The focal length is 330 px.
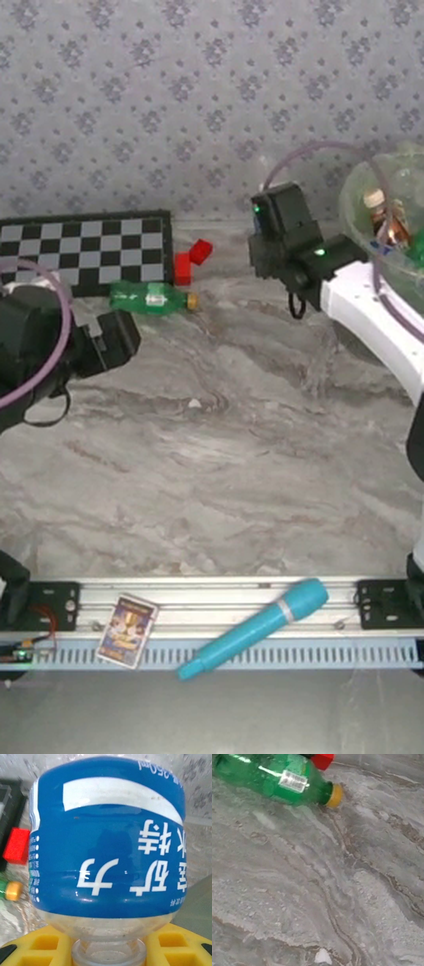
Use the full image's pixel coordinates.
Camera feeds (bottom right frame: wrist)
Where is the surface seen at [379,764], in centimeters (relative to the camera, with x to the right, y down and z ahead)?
(9.8, -15.3, 53.2)

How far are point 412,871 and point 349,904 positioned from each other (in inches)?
4.95

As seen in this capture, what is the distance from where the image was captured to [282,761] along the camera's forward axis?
37.6 cm

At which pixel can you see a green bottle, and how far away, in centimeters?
(274, 772), 37.3 centimeters

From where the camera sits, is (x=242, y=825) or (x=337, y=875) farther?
(x=337, y=875)

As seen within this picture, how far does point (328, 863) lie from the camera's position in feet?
1.398

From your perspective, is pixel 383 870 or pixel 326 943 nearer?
pixel 326 943

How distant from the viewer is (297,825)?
1.398 feet

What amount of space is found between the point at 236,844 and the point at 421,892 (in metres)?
0.270

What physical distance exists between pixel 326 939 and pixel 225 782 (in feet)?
0.738

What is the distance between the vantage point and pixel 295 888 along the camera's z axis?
39.4cm

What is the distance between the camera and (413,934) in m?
0.443

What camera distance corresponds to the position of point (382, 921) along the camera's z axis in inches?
16.90

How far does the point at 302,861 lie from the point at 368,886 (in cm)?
9.6

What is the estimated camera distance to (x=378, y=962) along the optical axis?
15.96 inches

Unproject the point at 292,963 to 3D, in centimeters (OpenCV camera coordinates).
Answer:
(-2.8, 11.5, 36.0)

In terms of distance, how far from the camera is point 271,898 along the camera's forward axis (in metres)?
0.378

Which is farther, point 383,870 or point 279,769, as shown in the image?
point 383,870
